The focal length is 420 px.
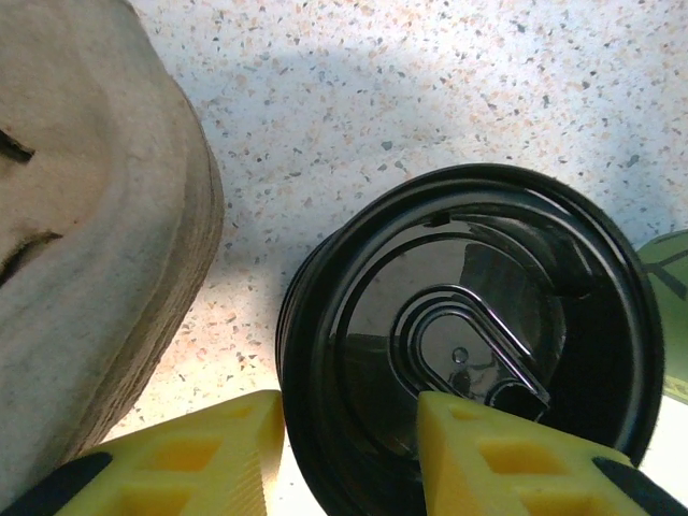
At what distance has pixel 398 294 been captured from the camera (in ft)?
0.335

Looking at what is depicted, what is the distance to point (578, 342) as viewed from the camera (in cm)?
10.9

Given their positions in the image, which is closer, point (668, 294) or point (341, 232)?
point (341, 232)

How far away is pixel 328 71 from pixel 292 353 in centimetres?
11.9

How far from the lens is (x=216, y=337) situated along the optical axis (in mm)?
152

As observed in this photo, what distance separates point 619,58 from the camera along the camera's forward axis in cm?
18.0

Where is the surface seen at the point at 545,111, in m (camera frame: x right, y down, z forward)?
(0.084, -0.061, 0.174)

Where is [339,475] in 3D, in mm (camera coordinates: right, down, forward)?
(-1, 46, 88)

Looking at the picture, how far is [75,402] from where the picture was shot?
0.192ft

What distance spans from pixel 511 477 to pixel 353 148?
0.128 metres

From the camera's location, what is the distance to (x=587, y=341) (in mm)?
107

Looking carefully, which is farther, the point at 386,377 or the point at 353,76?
the point at 353,76

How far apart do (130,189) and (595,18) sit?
8.07 inches

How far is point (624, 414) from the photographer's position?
9.8 centimetres

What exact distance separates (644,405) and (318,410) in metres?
0.077

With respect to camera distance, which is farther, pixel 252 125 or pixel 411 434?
pixel 252 125

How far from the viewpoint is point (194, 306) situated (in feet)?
0.494

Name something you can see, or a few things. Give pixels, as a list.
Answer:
- brown pulp tray (86, 215)
